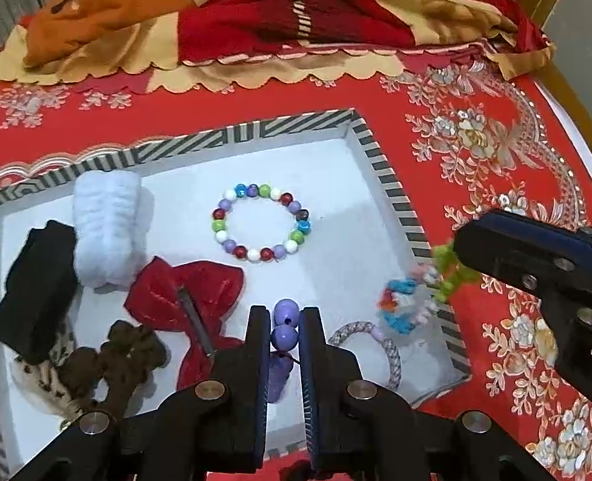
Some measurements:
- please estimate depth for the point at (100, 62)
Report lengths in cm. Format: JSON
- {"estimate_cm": 32.9}
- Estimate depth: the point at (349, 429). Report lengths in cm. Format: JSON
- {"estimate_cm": 6.9}
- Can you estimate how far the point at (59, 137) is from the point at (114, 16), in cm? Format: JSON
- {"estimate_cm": 15.5}
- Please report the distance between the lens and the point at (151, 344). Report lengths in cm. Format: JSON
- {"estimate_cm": 22.1}
